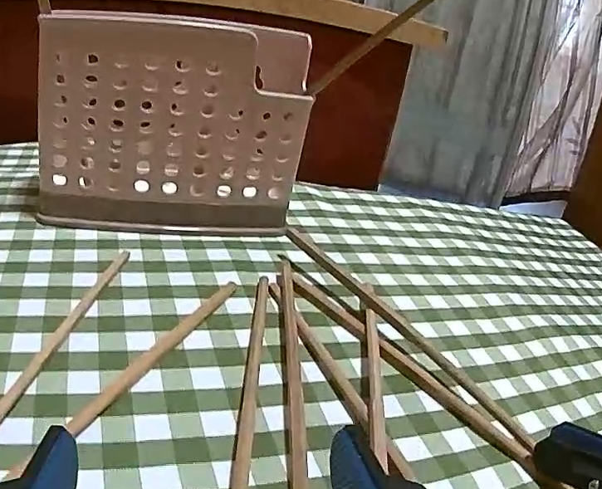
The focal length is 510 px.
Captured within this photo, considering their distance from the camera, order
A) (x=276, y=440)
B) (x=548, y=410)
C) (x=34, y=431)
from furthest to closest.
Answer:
(x=548, y=410), (x=276, y=440), (x=34, y=431)

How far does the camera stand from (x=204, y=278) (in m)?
0.308

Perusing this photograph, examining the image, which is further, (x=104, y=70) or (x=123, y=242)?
(x=123, y=242)

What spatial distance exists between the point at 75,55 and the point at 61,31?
1.8 centimetres

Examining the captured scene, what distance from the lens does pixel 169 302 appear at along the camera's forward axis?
10.95 inches

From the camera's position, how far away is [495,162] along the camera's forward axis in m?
1.751

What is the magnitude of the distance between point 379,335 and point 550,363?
0.131 meters

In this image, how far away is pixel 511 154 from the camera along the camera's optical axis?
1.727 meters

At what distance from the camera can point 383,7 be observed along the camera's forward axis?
1.498 metres

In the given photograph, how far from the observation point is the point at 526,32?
1555 millimetres

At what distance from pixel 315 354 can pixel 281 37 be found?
233mm

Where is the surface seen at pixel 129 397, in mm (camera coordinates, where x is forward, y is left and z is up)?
(209, 74, -67)

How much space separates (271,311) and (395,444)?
4.38 inches

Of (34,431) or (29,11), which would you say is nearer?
(34,431)

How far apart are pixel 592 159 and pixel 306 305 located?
2162mm

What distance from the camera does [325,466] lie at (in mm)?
199

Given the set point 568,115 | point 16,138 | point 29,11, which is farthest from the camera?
point 568,115

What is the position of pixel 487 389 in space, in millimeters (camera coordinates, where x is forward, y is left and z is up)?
(275, -111, -80)

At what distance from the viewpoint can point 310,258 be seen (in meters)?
0.362

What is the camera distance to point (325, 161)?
789 mm

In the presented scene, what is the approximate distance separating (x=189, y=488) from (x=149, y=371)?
0.069m

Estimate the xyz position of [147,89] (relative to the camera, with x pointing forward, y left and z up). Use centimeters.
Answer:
(29.9, 9.2, 9.9)

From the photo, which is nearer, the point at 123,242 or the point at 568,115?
the point at 123,242
